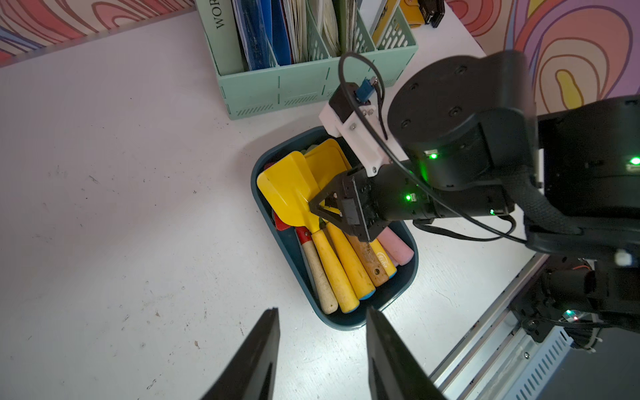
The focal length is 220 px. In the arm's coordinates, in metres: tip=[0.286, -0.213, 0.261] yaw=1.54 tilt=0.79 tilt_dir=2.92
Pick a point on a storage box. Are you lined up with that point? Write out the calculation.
Storage box: pixel (342, 325)
Where the gripper would land if lowered vertically: (289, 286)
Offset right in the image ~ 0.062 m
Offset up in the image ~ -0.039 m
Image right, in the arm's axes = (cos(yaw), sin(yaw)) = (cos(1.54), sin(1.54)) = (0.031, 1.000)
Image up, in the arm's axes = (-sin(yaw), cos(yaw)) = (-1.000, 0.031)
Move = offset right * image right + offset up * image up = 0.062 * (0.031, 1.000) + (-0.039) * (-1.000, 0.031) = (0.041, 0.061) m
Target = tip + move = (0.286, -0.213) + (0.041, 0.061) = (0.327, -0.152) m
Distance to move = sqrt(0.041**2 + 0.061**2) = 0.073 m
Lined up (within 0.02 m)? 0.073 >= 0.02, so no
